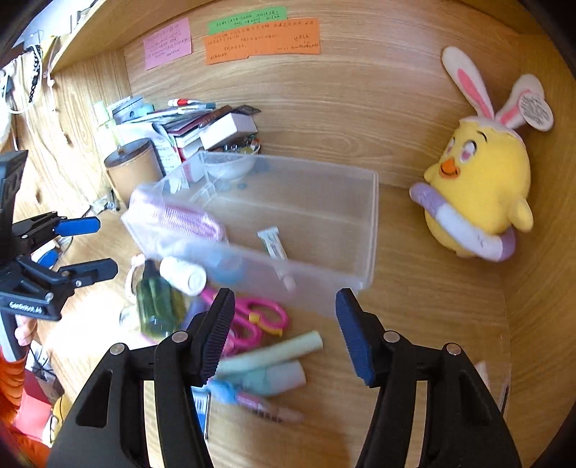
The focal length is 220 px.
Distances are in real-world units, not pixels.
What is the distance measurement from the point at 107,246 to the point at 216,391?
1.006 ft

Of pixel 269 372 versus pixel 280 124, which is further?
pixel 280 124

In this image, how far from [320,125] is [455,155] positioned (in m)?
0.216

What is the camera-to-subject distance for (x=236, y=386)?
5.48 inches

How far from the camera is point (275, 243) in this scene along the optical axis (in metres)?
0.250

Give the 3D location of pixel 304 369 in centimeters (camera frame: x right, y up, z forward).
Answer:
(1.8, -11.0, 16.6)

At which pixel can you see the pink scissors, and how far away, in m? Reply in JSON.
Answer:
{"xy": [260, 320], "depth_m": 0.185}

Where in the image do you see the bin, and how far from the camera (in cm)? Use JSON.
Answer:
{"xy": [370, 216], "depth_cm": 19.1}

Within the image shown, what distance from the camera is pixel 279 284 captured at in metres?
0.181

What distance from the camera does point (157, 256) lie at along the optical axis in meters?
0.248

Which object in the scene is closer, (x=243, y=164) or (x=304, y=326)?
(x=304, y=326)

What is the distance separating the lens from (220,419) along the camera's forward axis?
0.438 ft

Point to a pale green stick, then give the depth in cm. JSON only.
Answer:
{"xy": [274, 352], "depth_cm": 16.6}

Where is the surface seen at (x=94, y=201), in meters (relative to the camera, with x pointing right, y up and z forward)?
(-0.453, 0.091, 0.383)

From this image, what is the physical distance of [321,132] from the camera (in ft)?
1.099

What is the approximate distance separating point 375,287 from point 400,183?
217 millimetres

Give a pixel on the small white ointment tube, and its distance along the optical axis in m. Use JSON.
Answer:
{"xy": [275, 249], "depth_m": 0.244}

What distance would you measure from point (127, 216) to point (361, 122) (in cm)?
34.8

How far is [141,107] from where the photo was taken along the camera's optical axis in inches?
15.09

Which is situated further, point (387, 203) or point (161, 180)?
point (387, 203)

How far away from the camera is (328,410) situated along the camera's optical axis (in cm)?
13.7
